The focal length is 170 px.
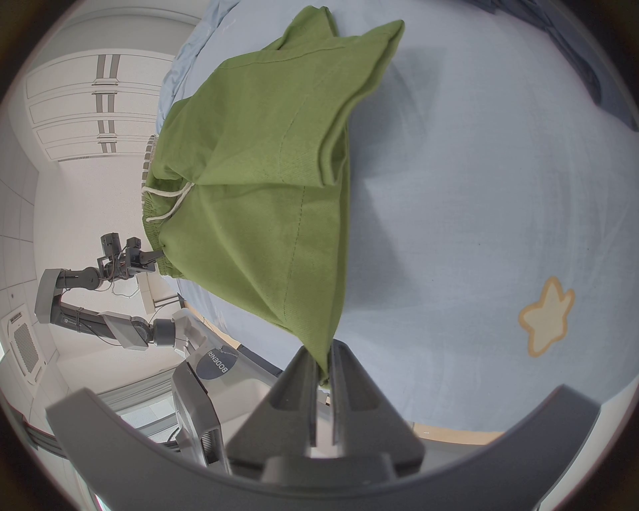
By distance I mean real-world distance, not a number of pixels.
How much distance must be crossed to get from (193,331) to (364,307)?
18.15 inches

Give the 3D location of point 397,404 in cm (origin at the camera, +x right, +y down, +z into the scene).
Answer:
(5.4, 10.1, 8.9)

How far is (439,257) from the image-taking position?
6.9 centimetres

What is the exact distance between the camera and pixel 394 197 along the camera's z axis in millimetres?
77

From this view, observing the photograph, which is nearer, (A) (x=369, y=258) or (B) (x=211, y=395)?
(A) (x=369, y=258)

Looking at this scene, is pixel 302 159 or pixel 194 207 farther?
pixel 194 207

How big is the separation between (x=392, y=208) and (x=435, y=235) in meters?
0.024

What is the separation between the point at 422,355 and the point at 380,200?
0.087 m

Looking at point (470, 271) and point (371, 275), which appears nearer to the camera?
point (470, 271)

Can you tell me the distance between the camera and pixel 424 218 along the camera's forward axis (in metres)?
0.071

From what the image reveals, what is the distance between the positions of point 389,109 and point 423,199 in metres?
0.051

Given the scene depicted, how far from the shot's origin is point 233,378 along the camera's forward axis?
19.5 centimetres

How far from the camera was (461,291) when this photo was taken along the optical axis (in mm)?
64

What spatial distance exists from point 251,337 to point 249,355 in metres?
0.102

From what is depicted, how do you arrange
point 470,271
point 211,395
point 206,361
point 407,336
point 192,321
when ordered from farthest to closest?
1. point 192,321
2. point 206,361
3. point 211,395
4. point 407,336
5. point 470,271

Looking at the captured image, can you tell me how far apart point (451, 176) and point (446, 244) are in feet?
0.100

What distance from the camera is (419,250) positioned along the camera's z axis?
0.074 metres

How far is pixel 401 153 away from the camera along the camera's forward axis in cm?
7.1

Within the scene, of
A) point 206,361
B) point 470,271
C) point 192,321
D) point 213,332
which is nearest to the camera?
point 470,271

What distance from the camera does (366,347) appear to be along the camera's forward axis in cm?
9.9

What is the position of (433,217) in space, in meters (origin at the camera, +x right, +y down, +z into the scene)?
(0.052, -0.017, 0.068)

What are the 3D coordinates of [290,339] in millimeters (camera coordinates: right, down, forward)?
(-25, 74, 143)

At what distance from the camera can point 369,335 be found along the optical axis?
0.096 metres
